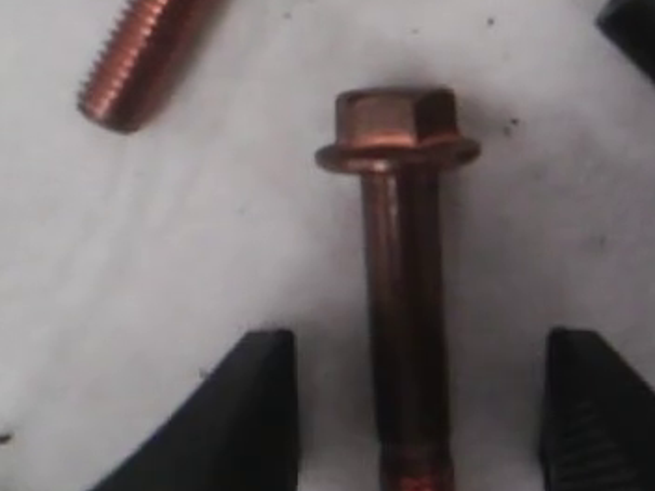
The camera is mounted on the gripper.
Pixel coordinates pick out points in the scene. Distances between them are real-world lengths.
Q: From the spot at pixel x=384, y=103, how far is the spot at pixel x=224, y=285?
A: The distance is about 3.5 cm.
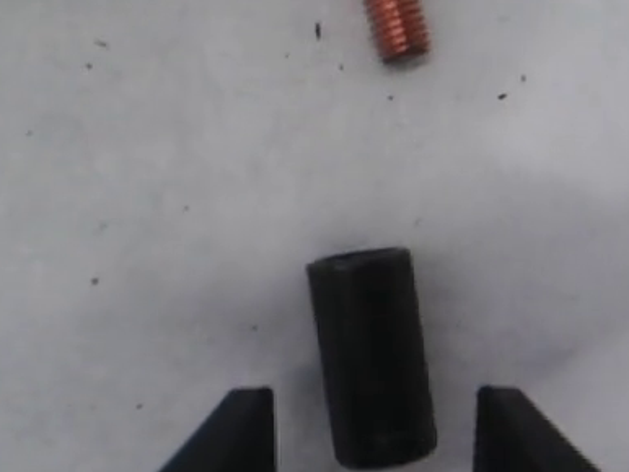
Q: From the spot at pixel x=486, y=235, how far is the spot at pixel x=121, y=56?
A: The distance is about 7.1 cm.
